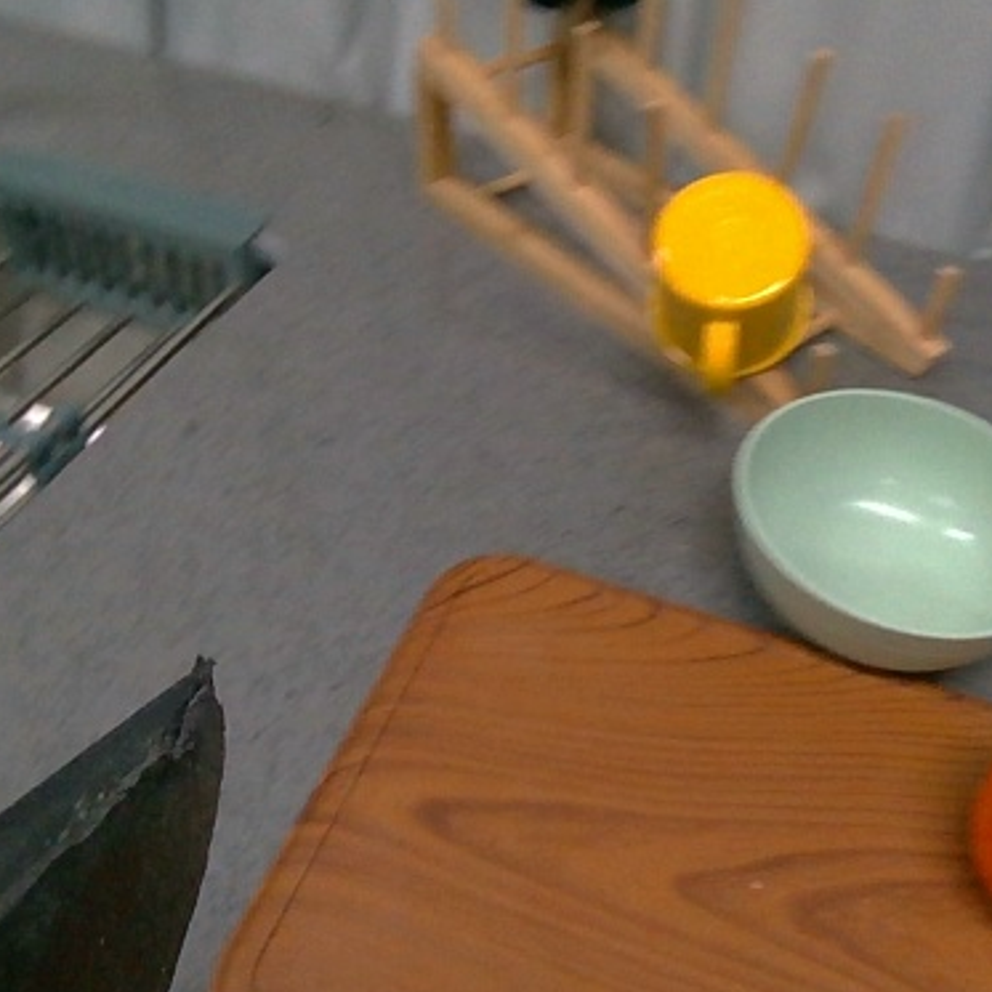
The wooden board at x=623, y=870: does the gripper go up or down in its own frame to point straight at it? down
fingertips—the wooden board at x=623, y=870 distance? 27.0cm
